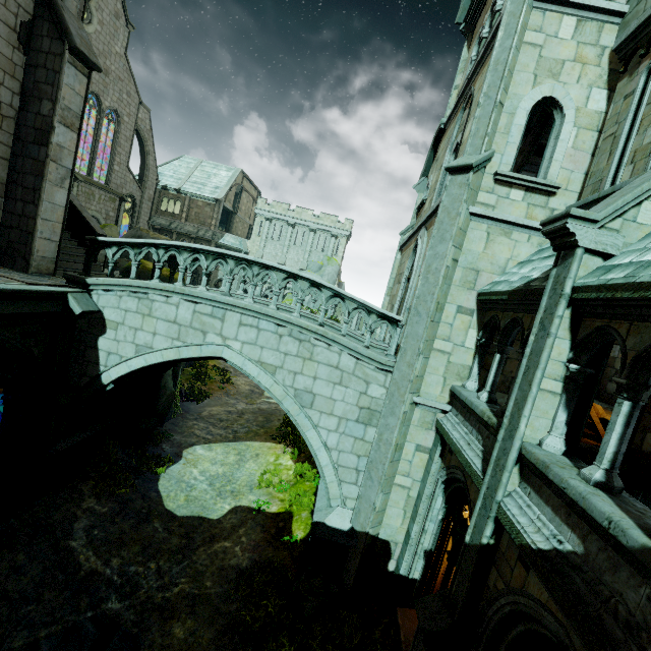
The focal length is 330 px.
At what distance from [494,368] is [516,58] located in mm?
7069

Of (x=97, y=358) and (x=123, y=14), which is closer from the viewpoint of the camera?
(x=97, y=358)

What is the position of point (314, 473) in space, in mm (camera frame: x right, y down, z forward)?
(-408, 5652, 12430)

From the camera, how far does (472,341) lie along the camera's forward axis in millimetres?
8023

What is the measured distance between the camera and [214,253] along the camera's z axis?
8.80 meters

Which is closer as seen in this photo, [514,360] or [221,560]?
[514,360]

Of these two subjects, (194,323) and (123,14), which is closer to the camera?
(194,323)

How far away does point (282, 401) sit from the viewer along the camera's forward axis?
8.77m

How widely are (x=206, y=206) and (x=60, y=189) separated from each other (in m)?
38.2

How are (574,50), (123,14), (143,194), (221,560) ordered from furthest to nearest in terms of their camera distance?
(143,194) > (123,14) > (221,560) > (574,50)

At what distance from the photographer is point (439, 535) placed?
25.4 ft

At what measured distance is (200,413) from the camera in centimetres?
1695

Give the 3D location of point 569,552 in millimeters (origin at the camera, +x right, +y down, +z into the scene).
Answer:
(2688, 2509, 3592)

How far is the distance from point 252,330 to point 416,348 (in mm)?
4243

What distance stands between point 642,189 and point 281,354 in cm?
738

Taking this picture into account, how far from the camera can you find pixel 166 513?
1005 cm

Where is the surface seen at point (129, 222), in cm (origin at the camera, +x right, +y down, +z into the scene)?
(-2130, -1123, 3541)

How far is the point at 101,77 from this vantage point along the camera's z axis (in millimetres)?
27625

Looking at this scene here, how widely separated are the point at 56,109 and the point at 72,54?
1.53 metres

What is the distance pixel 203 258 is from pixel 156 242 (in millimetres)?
1343

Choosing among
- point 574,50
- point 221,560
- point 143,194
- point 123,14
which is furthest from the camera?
point 143,194

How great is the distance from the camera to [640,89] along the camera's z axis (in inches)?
251

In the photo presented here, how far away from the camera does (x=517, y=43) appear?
7.31 meters
